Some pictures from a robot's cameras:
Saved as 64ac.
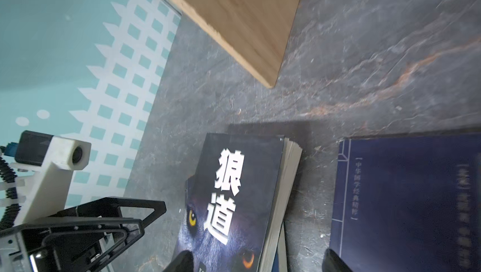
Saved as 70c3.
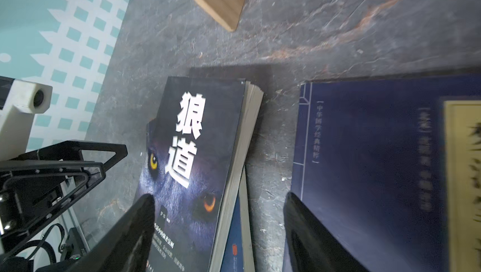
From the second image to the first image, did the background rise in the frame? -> no
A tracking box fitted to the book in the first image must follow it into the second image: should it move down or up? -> up
